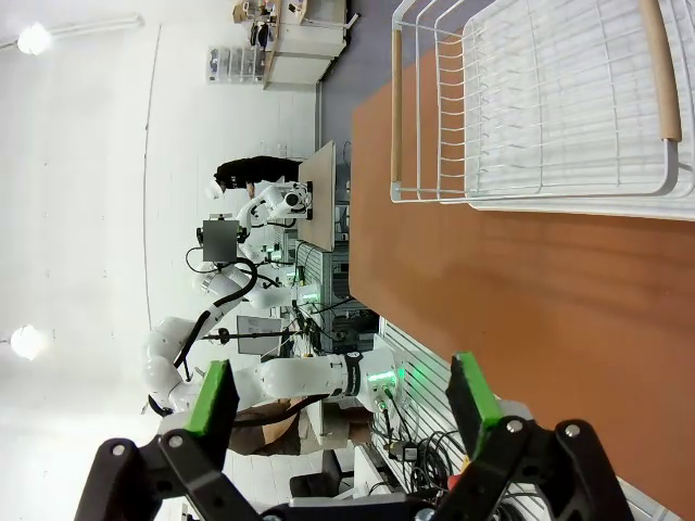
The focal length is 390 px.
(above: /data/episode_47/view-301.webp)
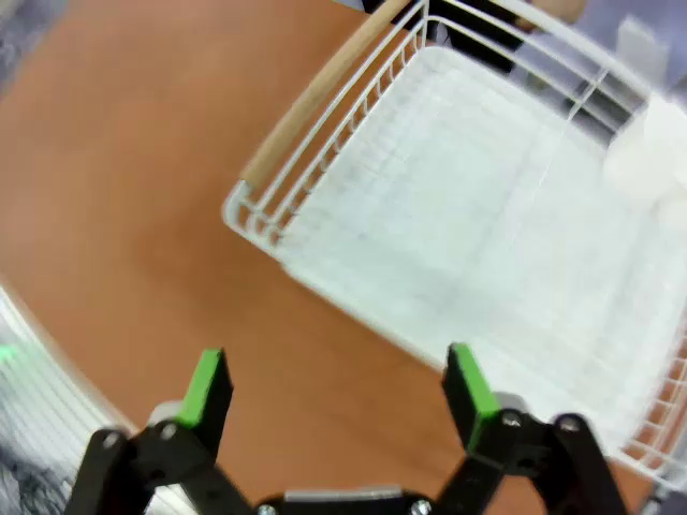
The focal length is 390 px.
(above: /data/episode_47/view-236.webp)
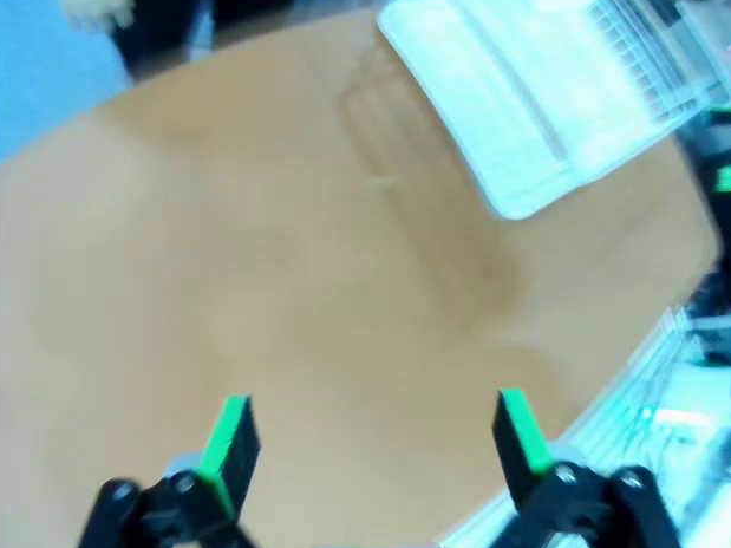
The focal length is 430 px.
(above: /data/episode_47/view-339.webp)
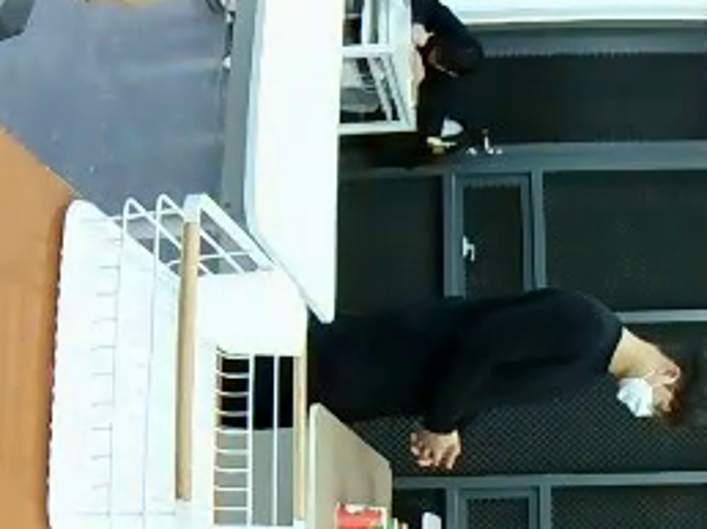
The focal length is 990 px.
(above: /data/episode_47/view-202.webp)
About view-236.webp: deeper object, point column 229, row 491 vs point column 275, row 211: Point column 275, row 211.
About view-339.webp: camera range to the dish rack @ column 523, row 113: 51 cm.
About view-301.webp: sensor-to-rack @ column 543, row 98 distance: 42 cm.
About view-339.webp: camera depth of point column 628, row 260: 55 cm.
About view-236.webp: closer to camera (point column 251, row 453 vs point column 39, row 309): Point column 251, row 453.
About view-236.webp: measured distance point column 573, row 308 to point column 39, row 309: 67 cm.
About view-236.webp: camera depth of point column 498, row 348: 35 cm.
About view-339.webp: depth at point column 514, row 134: 50 cm.
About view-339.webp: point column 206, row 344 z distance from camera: 36 cm.
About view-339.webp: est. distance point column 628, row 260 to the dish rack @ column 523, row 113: 26 cm.
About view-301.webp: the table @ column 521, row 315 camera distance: 49 cm.
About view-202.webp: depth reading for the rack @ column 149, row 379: 105 cm.
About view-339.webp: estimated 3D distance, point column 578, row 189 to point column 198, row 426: 54 cm.
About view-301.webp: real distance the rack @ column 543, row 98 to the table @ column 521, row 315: 29 cm.
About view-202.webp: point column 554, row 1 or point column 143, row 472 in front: Point column 143, row 472.
